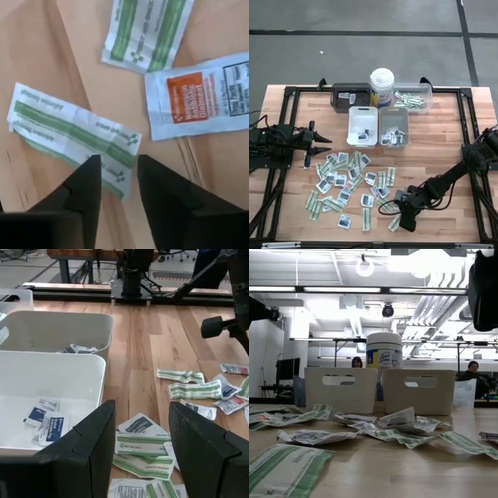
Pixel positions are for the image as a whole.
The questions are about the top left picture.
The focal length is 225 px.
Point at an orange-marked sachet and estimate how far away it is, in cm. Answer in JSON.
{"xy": [221, 87], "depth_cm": 9.2}
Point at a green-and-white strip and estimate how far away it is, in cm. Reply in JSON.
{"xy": [62, 128], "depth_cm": 12.8}
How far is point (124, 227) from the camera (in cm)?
11.9
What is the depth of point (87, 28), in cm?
11.7
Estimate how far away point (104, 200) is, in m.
0.122
